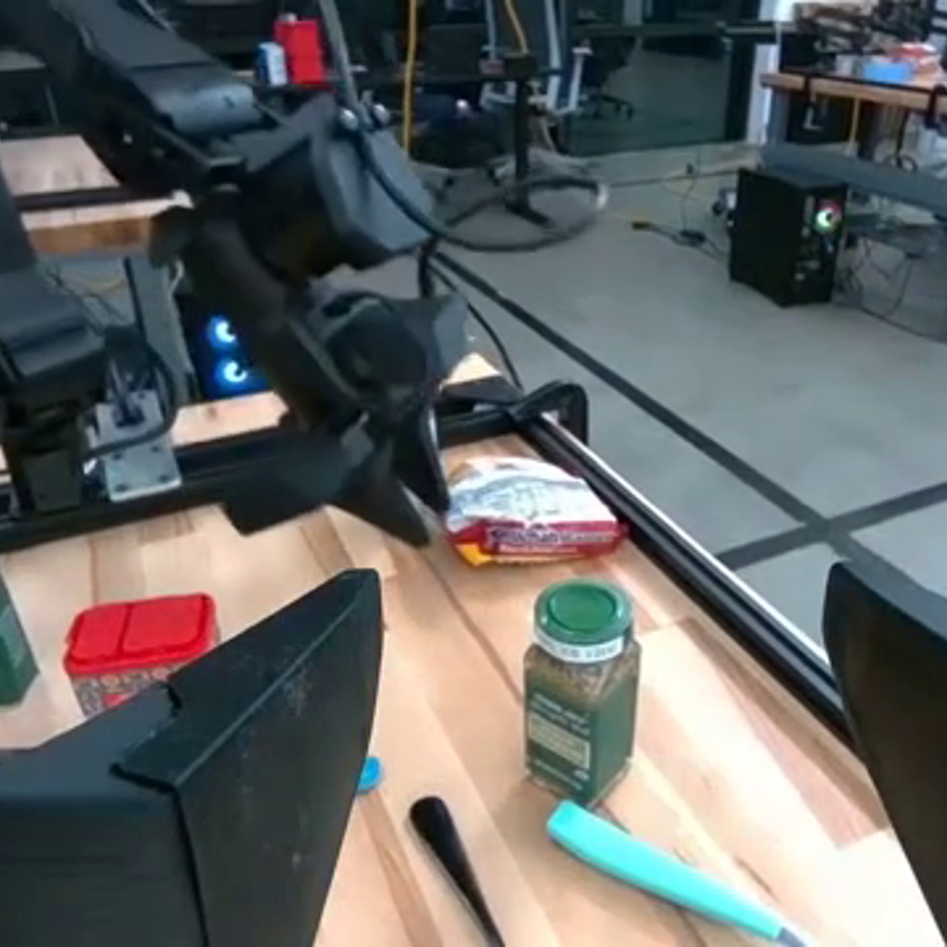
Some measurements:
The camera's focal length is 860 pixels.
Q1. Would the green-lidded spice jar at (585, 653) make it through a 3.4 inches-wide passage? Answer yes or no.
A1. Yes.

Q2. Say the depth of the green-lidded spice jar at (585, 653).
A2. It's about 37.2 centimeters away.

